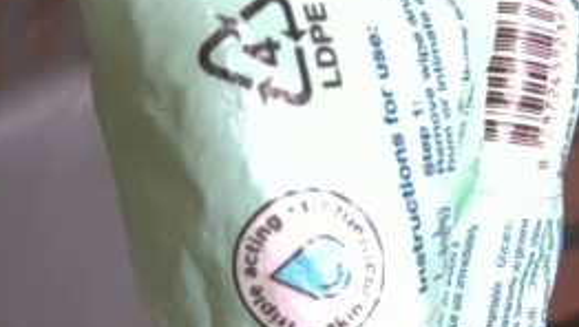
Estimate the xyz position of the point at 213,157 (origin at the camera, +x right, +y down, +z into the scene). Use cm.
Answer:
(-0.7, 0.0, 6.7)

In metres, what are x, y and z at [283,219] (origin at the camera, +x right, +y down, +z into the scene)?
(0.000, 0.005, 0.067)

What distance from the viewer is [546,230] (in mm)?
107

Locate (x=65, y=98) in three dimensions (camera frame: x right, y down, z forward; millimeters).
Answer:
(-113, -32, 364)

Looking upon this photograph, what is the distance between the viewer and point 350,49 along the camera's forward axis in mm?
72

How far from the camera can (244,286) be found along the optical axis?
2.65 inches

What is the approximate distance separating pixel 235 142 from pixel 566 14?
5.9 centimetres

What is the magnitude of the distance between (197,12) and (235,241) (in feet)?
0.071

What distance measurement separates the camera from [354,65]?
72mm

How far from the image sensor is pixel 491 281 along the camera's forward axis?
105 mm

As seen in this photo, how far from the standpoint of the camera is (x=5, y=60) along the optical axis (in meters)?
0.325

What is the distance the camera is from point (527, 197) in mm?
105

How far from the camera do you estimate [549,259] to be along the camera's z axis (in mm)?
108

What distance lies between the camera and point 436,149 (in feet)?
0.251

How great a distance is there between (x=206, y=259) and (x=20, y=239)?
29.0 centimetres
